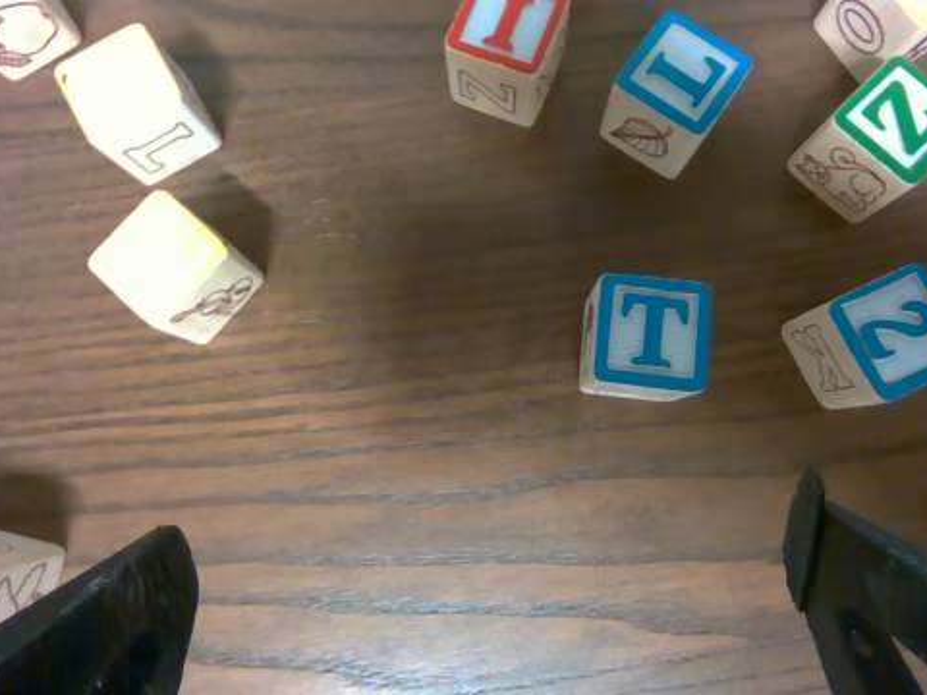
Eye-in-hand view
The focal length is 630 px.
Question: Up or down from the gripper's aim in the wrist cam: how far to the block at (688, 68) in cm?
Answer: Looks like 6.9 centimeters up.

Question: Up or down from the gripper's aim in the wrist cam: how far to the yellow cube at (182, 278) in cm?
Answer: Looks like 1.6 centimeters up.

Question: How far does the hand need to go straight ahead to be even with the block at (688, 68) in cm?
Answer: 12.4 centimeters in the pointing direction.

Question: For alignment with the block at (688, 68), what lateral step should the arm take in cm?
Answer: It comes to 5.9 centimeters right.

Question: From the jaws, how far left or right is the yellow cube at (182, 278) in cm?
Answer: About 8.3 centimeters left, I think.

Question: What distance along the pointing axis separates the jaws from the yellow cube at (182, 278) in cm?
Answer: About 9.3 centimeters.

